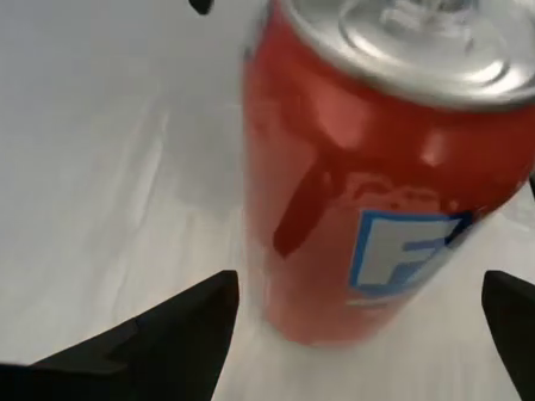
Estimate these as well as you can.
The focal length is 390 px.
In gripper coordinates, the offset from the fingertips to the red soda can is 2 mm to the right, 54 mm up and 37 mm back.
